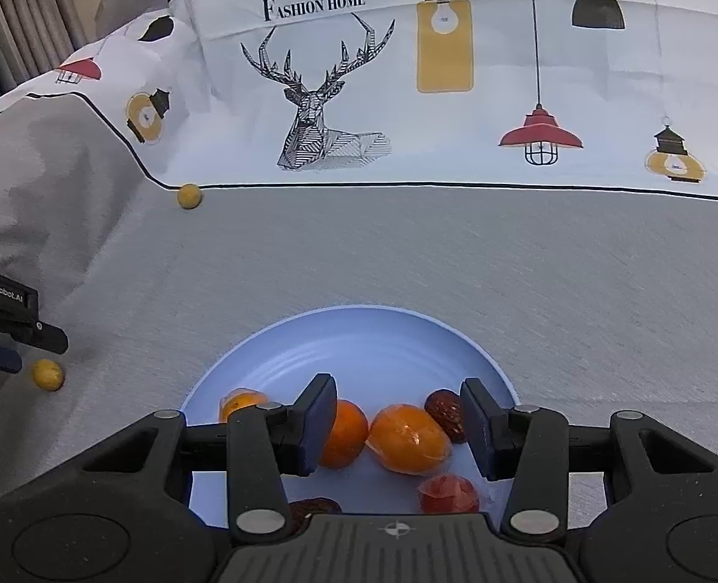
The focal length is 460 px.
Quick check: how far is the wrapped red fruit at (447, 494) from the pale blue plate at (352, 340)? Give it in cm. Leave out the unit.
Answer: 12.1
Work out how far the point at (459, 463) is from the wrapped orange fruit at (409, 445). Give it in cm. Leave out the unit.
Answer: 3.2
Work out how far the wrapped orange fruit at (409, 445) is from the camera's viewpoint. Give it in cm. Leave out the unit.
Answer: 21.2
